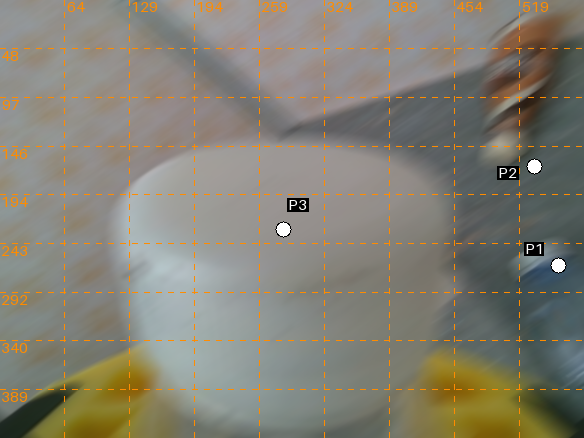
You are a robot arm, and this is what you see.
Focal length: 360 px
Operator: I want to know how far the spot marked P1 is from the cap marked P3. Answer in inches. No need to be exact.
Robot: 12 inches.
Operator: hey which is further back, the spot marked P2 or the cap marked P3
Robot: The spot marked P2.
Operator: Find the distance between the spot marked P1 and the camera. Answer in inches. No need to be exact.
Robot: 11 inches.
